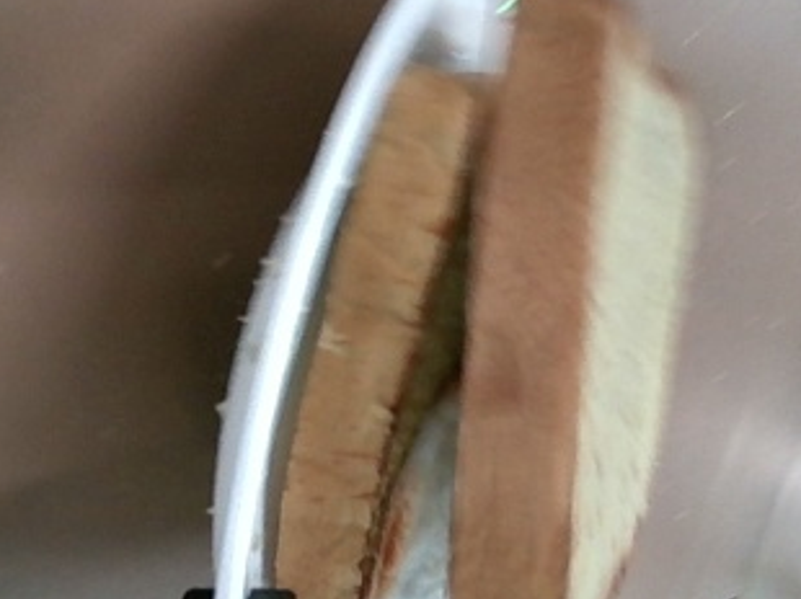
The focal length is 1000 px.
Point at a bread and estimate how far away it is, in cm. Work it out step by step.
Pixel: (388, 336)
Edge pixels: (311, 364), (437, 391)
Apparent size = sqrt((437 - 311)^2 + (391 - 364)^2) = 129 px
True size ≈ 2.3 cm
Distance from the camera = focal length * true size / apparent size = 1000 * 2.3 / 129 = 17.8 cm
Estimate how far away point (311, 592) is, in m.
0.181
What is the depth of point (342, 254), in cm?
17.6
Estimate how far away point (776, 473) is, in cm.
74.6
